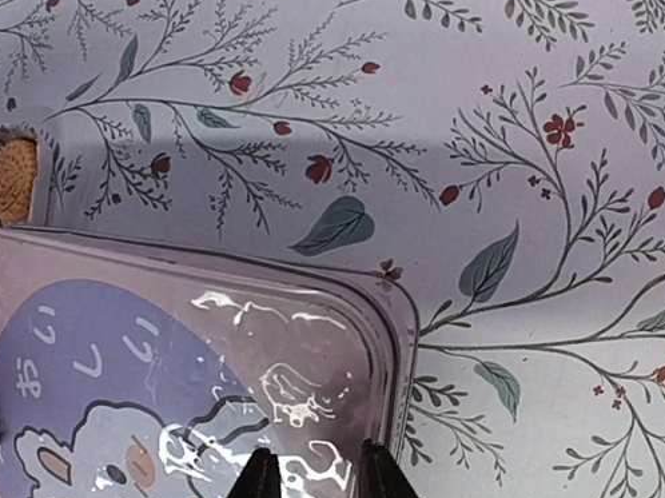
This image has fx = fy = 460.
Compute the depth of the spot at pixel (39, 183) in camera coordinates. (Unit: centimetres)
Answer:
20.7 centimetres
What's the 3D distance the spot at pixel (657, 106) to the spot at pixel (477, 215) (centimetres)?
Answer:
9.1 centimetres
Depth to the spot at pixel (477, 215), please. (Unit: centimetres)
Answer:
16.3 centimetres
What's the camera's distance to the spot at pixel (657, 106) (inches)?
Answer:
5.7 inches
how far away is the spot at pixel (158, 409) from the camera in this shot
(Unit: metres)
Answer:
0.124 metres
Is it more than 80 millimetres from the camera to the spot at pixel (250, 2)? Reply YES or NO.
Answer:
YES
